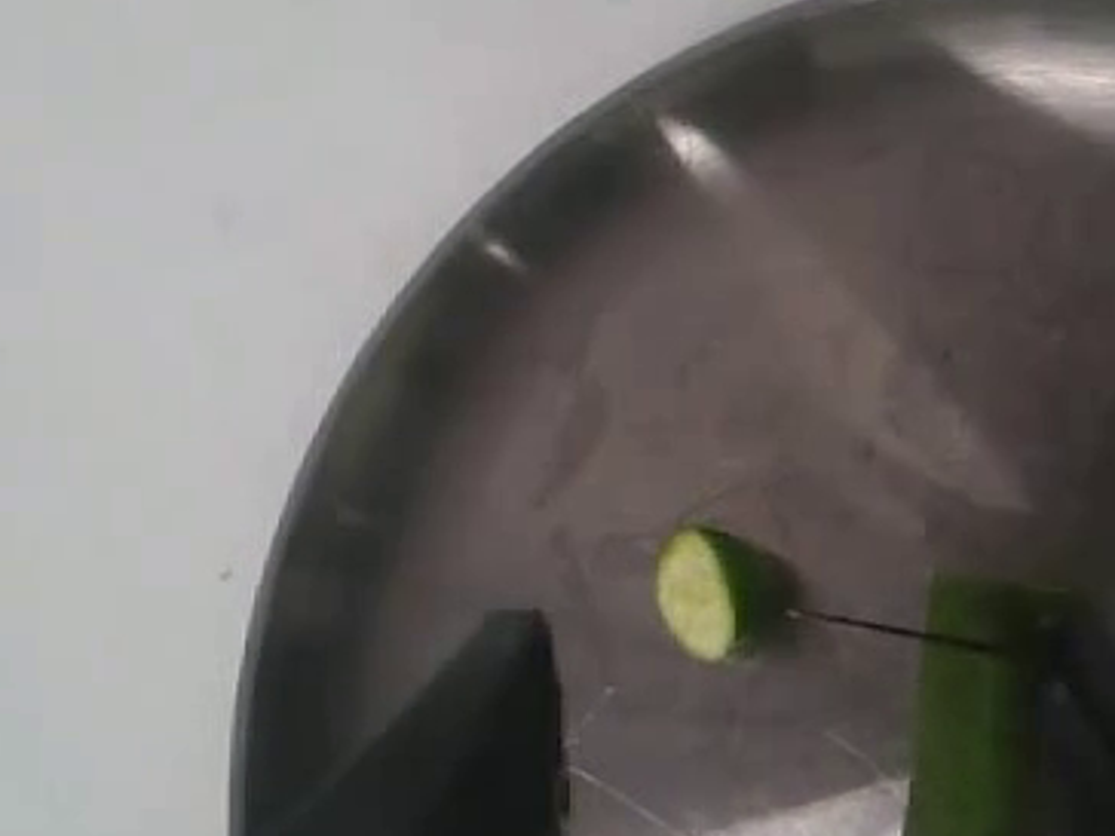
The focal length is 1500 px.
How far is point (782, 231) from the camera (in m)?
0.271
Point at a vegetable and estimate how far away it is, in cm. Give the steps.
Location: (721, 586)
Opposite edges: (668, 541), (761, 634)
Span in pixels = √((761 − 668)² + (634 − 541)²) = 132 px
Real span ≈ 2.2 cm
Depth = focal length × real span / span in pixels = 1500 × 2.2 / 132 = 25.0 cm
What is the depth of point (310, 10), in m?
0.321
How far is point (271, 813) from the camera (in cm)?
26.9
